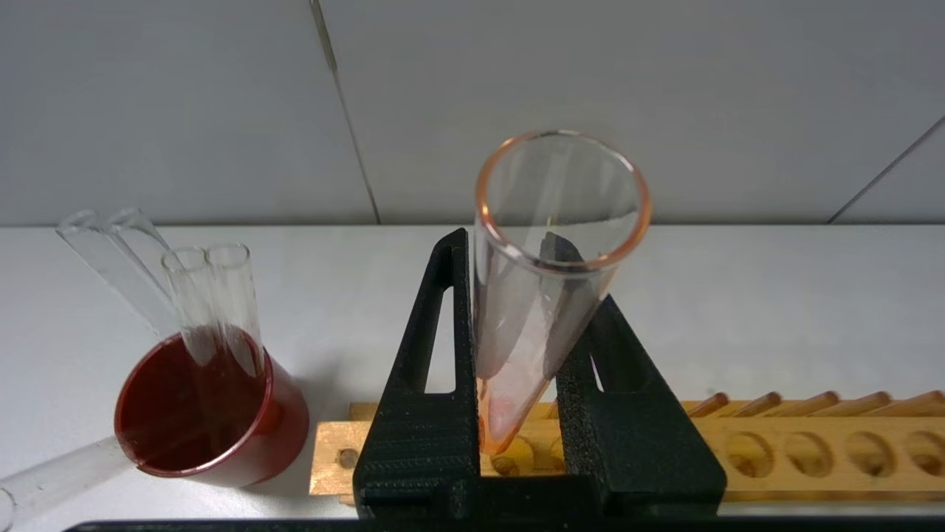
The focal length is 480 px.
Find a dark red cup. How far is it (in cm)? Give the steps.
Pixel: (168, 400)
Edges: (119, 395), (307, 433)
Span in the image = sqrt((307 - 119)**2 + (433 - 395)**2) = 192 px
Actual span ~ 10.8 cm
Distance = focal length * actual span / span in the image = 480 * 10.8 / 192 = 27.0 cm
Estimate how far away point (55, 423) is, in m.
0.335
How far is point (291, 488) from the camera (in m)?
0.309
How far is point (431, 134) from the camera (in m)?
0.335
